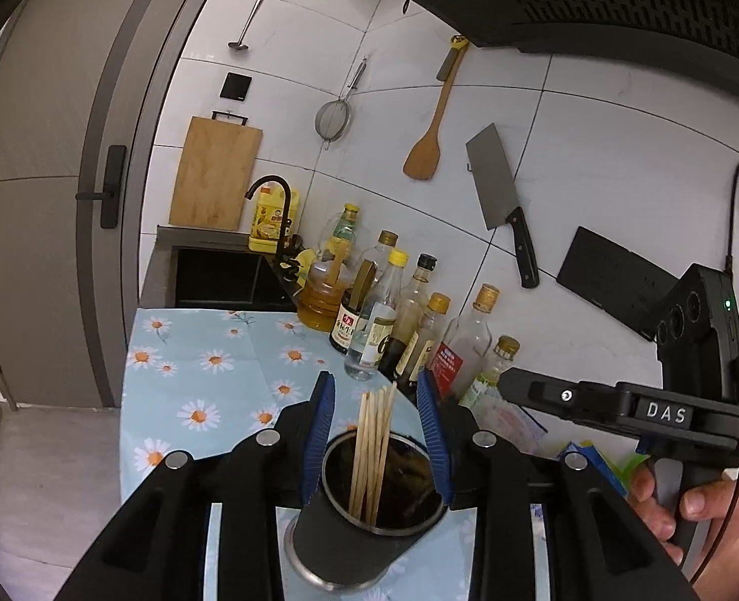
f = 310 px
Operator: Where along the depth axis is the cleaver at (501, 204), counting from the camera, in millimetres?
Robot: Somewhere near 454 mm.
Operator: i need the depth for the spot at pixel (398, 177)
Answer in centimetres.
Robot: I'd say 68.3 cm.
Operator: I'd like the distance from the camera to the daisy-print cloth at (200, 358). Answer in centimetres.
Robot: About 47.4 cm.
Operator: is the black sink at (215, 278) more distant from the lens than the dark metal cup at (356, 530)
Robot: yes
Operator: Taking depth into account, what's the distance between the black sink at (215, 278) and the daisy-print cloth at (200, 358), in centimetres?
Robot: Approximately 56.8 cm.
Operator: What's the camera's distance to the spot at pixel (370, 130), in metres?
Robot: Roughly 0.782 m.
